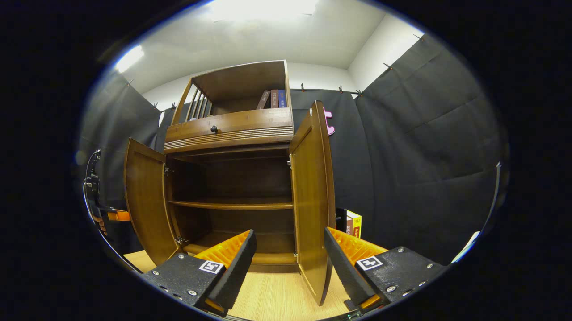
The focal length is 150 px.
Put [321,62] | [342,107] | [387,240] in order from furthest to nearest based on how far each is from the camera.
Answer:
[321,62], [342,107], [387,240]

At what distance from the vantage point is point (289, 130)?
484 mm

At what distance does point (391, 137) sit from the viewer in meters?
0.84

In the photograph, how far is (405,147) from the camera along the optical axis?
70.7cm

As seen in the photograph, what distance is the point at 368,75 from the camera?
1.49 metres

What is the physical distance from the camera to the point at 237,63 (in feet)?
5.76

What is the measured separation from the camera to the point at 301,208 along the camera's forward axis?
14.08 inches

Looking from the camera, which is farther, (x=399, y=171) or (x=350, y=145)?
(x=350, y=145)

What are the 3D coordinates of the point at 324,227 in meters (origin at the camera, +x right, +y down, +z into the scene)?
(0.054, 0.106, 0.185)

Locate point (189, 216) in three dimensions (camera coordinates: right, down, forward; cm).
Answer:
(-54.4, 33.1, 60.7)

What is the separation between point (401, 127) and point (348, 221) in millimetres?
817

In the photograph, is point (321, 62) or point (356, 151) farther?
point (321, 62)

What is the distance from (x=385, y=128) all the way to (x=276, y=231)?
117.2cm

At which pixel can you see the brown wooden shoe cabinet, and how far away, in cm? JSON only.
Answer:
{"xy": [232, 129], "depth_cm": 48.2}

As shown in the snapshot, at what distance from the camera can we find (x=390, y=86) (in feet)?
2.41

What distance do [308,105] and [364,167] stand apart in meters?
0.76

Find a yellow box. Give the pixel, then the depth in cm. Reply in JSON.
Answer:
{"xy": [354, 224], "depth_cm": 48.4}

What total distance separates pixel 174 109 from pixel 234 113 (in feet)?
3.57

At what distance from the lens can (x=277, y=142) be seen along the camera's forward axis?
47.9cm

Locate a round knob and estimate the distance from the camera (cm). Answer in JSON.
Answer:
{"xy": [213, 129], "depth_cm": 45.7}
